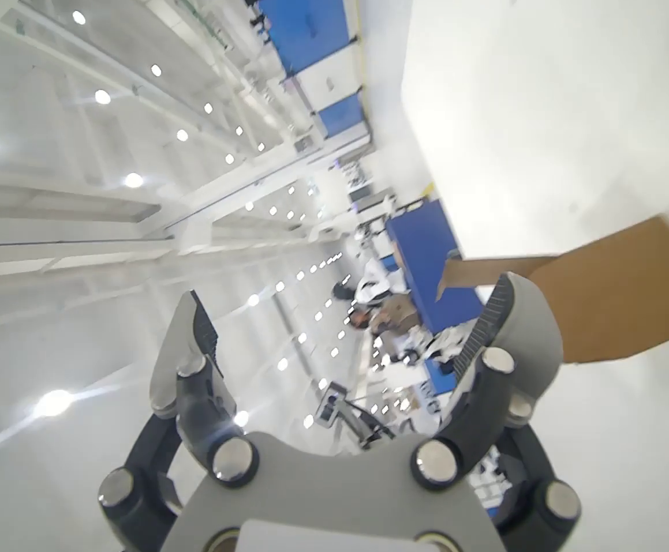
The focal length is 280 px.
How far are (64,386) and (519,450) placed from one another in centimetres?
458.9

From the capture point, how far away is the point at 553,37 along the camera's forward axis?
225 mm

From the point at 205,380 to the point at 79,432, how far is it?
14.611 ft

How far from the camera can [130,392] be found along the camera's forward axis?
3.533 metres

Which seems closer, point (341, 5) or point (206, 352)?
point (206, 352)

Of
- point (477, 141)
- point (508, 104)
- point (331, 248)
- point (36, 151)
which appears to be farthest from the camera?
point (331, 248)

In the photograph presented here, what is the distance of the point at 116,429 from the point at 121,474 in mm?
4544

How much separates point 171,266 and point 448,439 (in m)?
5.418

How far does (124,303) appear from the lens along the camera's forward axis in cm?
394.0

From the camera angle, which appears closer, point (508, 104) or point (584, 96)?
point (584, 96)

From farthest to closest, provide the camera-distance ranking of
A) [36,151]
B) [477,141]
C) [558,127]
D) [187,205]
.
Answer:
[187,205], [36,151], [477,141], [558,127]

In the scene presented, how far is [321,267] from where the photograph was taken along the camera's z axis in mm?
7261

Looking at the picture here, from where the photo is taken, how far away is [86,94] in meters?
3.434

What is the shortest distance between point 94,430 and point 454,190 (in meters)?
4.451

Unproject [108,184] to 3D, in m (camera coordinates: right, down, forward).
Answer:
(-3.051, -1.253, 3.571)

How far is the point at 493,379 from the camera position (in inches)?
2.84

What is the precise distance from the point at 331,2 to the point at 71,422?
597.9 cm

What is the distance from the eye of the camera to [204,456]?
0.061 meters

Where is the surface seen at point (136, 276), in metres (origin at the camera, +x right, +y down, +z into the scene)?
(-3.079, -0.007, 4.216)

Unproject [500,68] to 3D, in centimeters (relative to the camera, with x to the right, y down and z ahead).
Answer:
(19.6, -24.4, 31.4)

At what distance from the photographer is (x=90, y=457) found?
115.67 inches

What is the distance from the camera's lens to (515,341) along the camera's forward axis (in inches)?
3.12

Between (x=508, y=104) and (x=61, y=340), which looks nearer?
(x=508, y=104)
